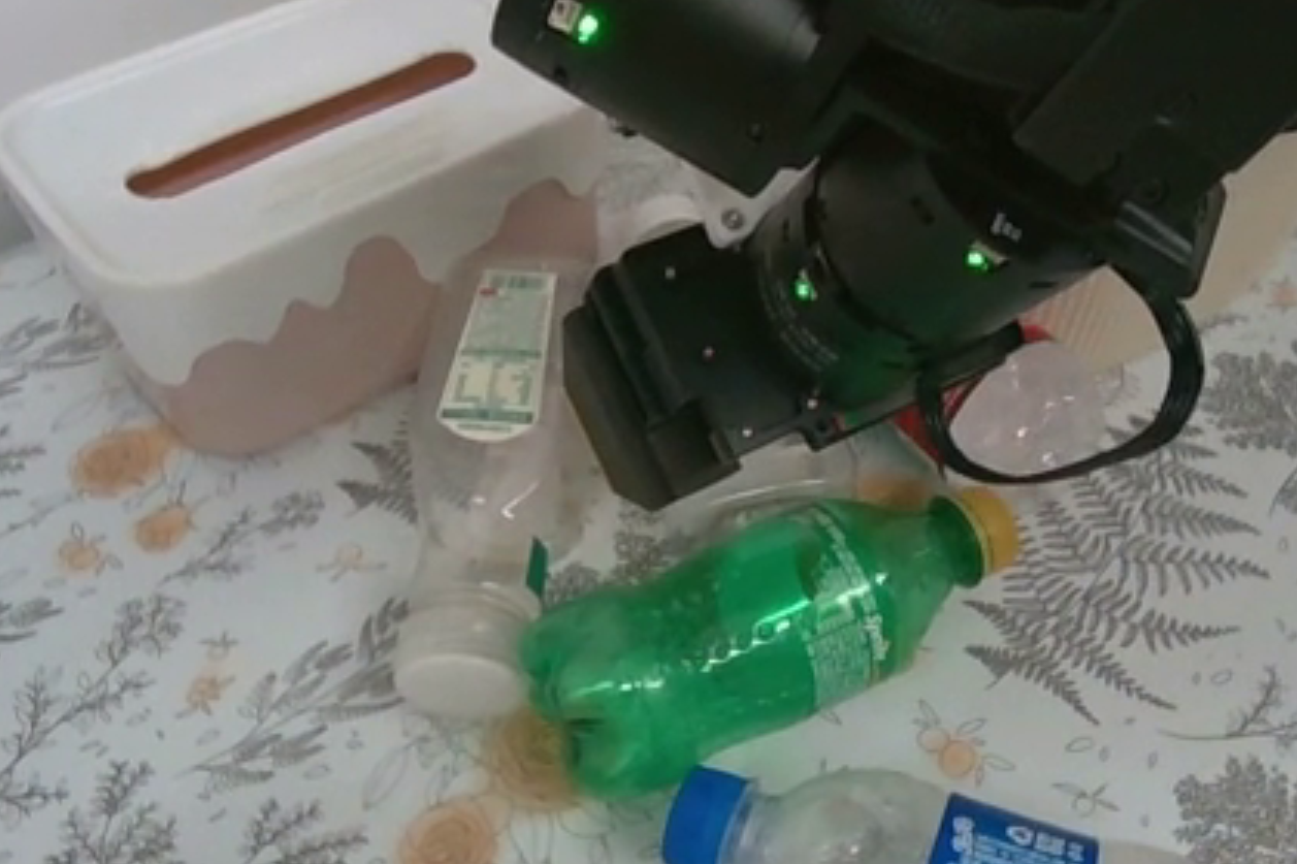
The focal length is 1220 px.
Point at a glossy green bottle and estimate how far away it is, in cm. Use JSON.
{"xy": [797, 614], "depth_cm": 35.2}
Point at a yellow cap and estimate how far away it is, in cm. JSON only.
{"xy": [995, 528], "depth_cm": 39.6}
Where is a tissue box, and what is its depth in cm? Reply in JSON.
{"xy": [261, 190], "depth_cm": 40.3}
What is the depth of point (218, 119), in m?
0.43
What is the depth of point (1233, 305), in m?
0.54
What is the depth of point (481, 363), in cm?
39.9
